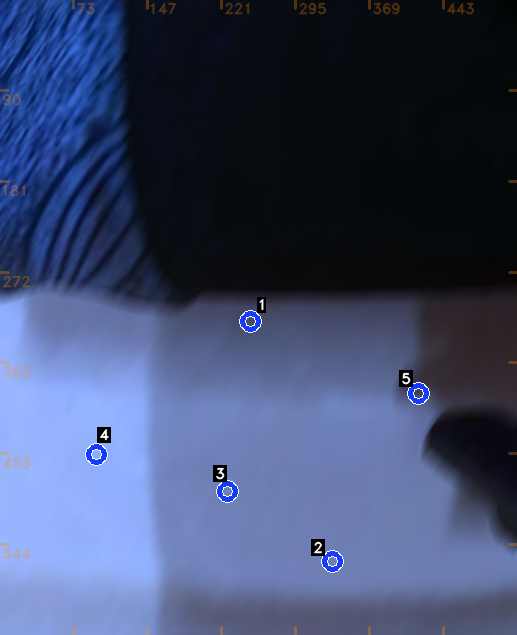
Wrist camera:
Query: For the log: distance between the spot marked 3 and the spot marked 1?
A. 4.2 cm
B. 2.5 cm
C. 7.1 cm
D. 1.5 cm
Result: A
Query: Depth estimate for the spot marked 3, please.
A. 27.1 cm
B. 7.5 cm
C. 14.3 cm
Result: C
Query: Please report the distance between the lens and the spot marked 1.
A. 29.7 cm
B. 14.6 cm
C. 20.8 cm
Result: B
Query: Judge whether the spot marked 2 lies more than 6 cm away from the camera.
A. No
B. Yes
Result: B
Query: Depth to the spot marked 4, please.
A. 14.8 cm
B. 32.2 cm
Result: A
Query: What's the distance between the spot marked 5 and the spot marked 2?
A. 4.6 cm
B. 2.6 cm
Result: A
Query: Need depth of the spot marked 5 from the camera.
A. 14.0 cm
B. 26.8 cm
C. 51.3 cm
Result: A
